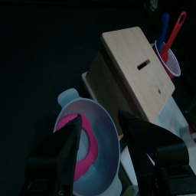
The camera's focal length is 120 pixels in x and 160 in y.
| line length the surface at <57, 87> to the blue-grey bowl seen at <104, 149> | 14.6cm |
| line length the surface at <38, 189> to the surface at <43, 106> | 19.6cm |
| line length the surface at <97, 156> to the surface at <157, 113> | 13.0cm |
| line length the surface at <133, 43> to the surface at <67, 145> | 23.2cm |
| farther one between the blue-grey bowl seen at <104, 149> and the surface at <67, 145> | The blue-grey bowl seen at <104, 149> |
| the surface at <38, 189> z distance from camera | 6.6cm |
